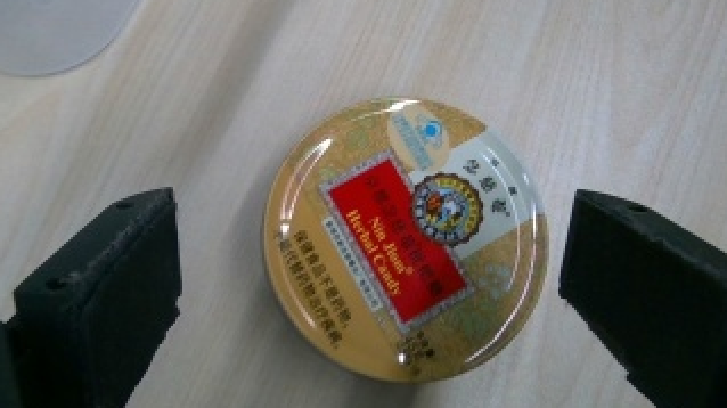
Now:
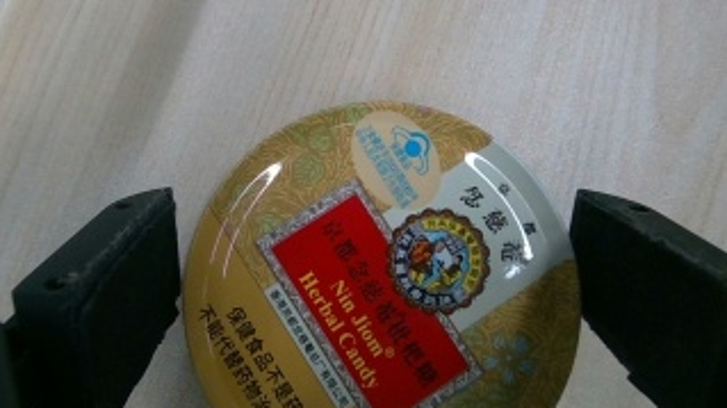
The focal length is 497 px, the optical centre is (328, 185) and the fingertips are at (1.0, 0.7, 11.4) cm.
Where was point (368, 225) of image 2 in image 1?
[397, 180]
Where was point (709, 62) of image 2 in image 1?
[651, 99]
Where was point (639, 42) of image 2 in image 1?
[598, 79]
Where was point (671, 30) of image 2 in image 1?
[622, 74]
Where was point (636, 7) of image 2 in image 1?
[596, 56]
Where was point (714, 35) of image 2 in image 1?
[654, 79]
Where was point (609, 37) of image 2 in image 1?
[576, 75]
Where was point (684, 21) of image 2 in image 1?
[632, 68]
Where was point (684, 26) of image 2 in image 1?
[632, 71]
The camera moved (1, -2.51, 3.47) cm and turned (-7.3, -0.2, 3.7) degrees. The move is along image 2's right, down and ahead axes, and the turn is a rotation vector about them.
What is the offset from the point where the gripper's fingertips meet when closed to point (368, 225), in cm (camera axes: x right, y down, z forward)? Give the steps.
Match in image 1: (397, 180)
Lens distortion: small
With the camera's turn undone = (397, 180) rotated by (7.3, 0.2, -3.7) degrees = (397, 112)
Disparity in y = 112 - 225 = -113 px
Pixels from centre = 112 - 185 = -73 px
Depth = (focal length × move down - pixels from centre × move ahead) / disparity = (497 × (-2.51) - (-73) × 3.47) / (-113) = (-1247.47 - (-253.31)) / (-113) = -994.16 / (-113) = 8.8 cm
Right of the camera = (x - centre x) × depth / focal length = (368 - 328) × 8.8 / 497 = 0.7 cm
Down from the camera = (y - centre y) × depth / focal length = (225 - 185) × 8.8 / 497 = 0.7 cm
Offset = (right, down, depth) - fingertips = (0.7, 0.7, 8.8) - (1.0, 0.7, 11.4) = (-0.3, 0.0, -2.6) cm
Between the fingers? yes
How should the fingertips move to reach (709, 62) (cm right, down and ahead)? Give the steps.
Match in image 1: (651, 99)
Lens distortion: small
With the camera's turn undone = (651, 99) rotated by (7.3, 0.2, -3.7) degrees = (656, 10)
Disparity in x = 656 - 709 = -53 px
Pixels from centre = 656 - 328 = 328 px
Depth = (focal length × move right - pixels from centre × move ahead) / disparity = (497 × 1 - 328 × 3.47) / (-53) = (497 - 1138.16) / (-53) = -641.16 / (-53) = 12.1 cm
Right of the camera = (x - centre x) × depth / focal length = (709 - 328) × 12.1 / 497 = 9.3 cm
Down from the camera = (y - centre y) × depth / focal length = (62 - 185) × 12.1 / 497 = -3.0 cm
Offset = (right, down, depth) - fingertips = (9.3, -3.0, 12.1) - (1.0, 0.7, 11.4) = (8.3, -3.7, 0.7) cm
Between the fingers? no
